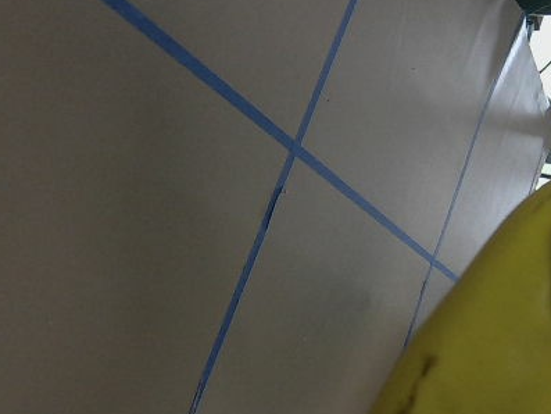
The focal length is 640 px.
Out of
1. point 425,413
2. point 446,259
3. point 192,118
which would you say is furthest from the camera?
point 446,259

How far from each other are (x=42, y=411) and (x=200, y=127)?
0.210 meters

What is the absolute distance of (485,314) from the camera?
0.417ft

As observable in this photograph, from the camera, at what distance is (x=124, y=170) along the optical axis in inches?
16.42

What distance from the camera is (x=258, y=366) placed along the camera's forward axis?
23.31 inches

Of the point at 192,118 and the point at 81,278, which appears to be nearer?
the point at 81,278

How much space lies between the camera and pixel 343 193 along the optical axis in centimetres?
64.4

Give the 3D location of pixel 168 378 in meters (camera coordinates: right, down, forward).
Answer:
(-0.080, 0.130, 0.497)

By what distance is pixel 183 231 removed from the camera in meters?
0.472

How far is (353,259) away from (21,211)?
0.398 metres

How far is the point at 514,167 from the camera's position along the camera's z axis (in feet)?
3.506

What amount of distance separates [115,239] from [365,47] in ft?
1.049

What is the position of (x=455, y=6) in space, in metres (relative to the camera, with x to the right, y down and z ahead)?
(0.214, -0.239, 0.750)

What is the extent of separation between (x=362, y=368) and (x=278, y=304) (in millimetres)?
230

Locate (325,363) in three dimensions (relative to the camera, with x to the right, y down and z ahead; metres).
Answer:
(0.054, 0.167, 0.691)

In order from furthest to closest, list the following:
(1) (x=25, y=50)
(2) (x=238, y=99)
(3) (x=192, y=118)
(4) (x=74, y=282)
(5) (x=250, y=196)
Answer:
(5) (x=250, y=196)
(2) (x=238, y=99)
(3) (x=192, y=118)
(4) (x=74, y=282)
(1) (x=25, y=50)

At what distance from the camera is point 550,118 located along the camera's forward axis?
1189 millimetres

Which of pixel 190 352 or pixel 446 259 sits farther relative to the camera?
pixel 446 259

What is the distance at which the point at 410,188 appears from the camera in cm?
76.5

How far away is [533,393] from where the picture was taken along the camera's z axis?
12.2 centimetres

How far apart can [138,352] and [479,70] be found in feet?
1.996

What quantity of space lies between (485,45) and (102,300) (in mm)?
641

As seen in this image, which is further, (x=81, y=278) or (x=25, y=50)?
(x=81, y=278)
